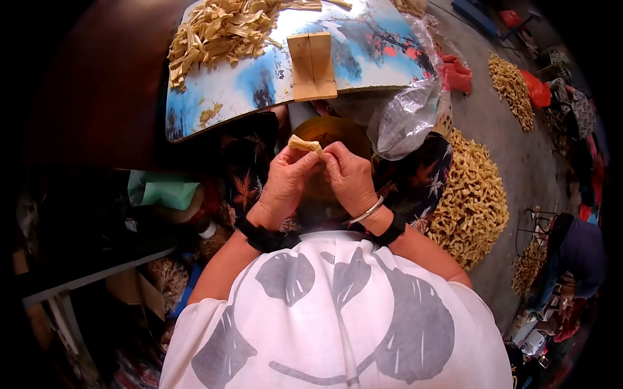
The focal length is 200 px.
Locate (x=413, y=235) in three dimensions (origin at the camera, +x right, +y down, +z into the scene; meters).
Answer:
(0.164, 0.038, 0.288)

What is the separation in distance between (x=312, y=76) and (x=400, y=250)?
32.5cm

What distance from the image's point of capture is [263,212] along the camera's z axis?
30.0cm

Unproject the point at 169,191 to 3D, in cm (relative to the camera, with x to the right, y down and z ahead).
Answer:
(-49.3, -7.2, 57.0)

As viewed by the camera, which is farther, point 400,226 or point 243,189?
point 243,189

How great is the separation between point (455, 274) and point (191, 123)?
1.837ft

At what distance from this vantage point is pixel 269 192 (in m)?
0.30

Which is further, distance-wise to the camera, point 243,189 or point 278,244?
point 243,189

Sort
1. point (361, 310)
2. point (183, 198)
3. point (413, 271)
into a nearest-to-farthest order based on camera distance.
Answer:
point (361, 310) < point (413, 271) < point (183, 198)

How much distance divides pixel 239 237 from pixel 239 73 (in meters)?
0.31

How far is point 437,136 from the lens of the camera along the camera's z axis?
388 millimetres

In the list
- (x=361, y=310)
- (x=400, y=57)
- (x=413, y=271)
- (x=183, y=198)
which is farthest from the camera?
(x=183, y=198)

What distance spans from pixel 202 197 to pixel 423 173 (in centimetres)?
75.2

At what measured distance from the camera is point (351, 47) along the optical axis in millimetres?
292

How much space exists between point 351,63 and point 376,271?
0.36 m

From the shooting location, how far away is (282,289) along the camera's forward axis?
0.20 metres

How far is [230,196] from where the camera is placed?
40.2cm

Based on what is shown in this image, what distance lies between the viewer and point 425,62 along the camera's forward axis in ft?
0.92

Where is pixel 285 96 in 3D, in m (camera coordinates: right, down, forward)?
(-0.045, -0.202, 0.307)

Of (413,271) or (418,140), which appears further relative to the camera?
(418,140)

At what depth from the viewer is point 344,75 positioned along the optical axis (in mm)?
299

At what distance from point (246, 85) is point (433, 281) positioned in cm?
43.4

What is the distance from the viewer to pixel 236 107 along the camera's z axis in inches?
12.33
